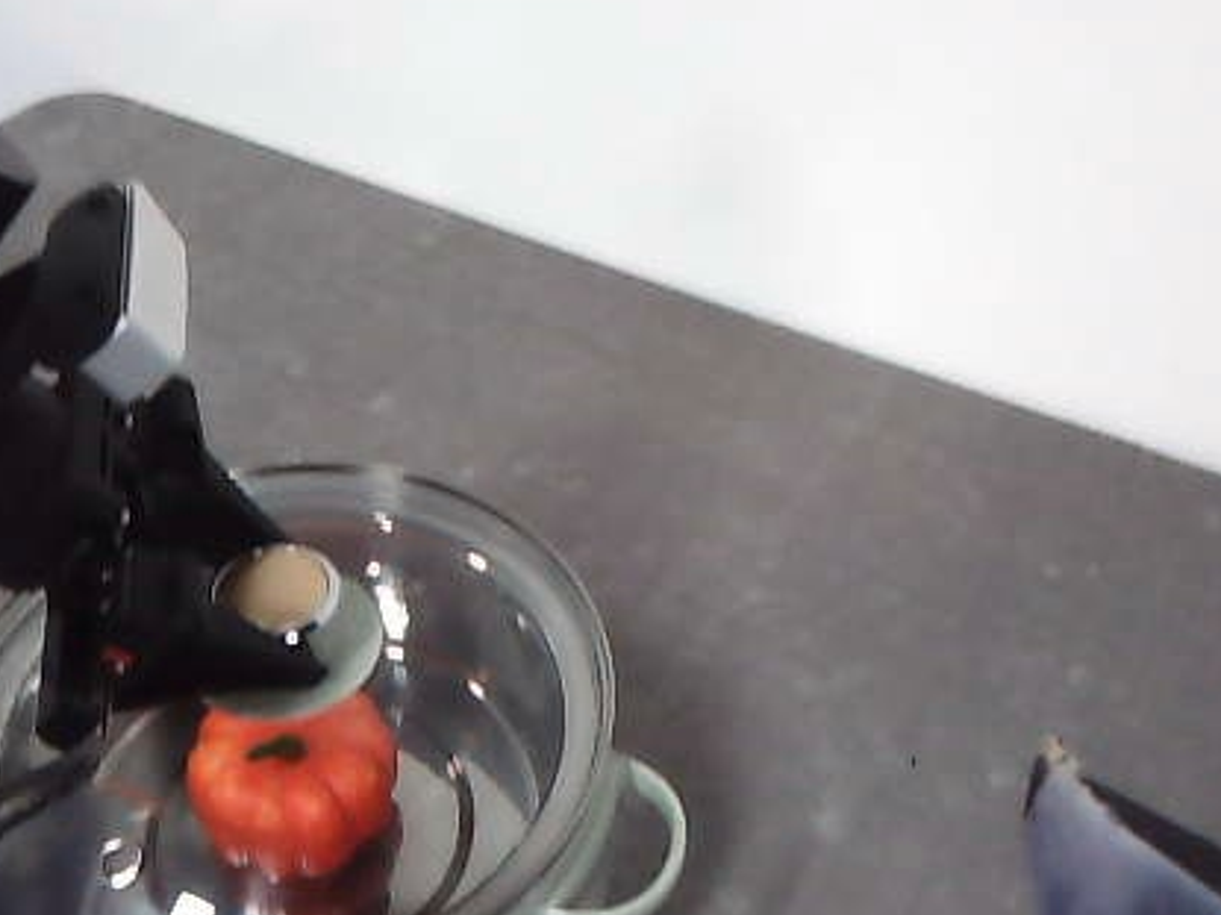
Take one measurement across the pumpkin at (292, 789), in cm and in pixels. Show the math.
Actual span ≈ 7.6 cm
Endpoints: (191, 802), (393, 777)
Apparent span = √((393 - 191)² + (802 - 777)²) = 204 px
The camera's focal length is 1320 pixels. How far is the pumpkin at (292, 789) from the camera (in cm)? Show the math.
Distance = focal length · actual span / apparent span = 1320 · 7.6 / 204 = 49.2 cm
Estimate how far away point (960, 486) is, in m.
0.772
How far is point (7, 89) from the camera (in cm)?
108.9
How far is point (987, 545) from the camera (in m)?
0.741
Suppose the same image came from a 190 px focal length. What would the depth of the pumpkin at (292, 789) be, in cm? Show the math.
Distance = focal length · actual span / apparent span = 190 · 7.6 / 204 = 7.1 cm
